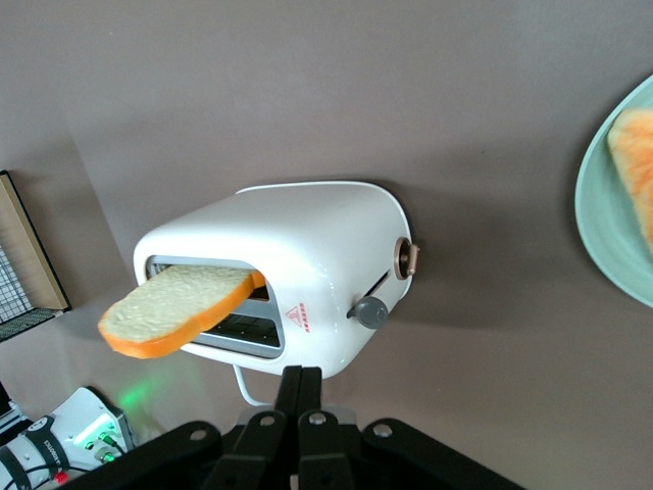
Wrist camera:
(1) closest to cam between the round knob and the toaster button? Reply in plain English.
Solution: Between the round knob and the toaster button, the lens is nearest to the toaster button.
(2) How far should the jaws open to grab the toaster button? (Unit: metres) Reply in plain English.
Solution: The toaster button is roughly 0.023 meters across.
